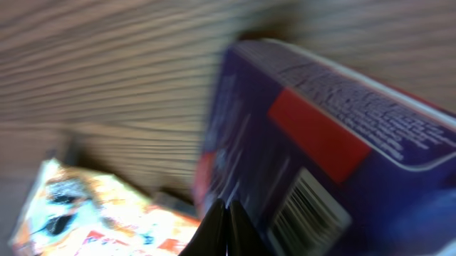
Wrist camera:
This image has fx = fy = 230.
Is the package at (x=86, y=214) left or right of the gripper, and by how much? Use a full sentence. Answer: Lining my fingers up with the package at (x=86, y=214) takes a sideways move of 13.5 centimetres to the left.
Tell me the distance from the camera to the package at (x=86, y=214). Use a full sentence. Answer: Looking through the camera, the package at (x=86, y=214) is about 22.1 centimetres away.
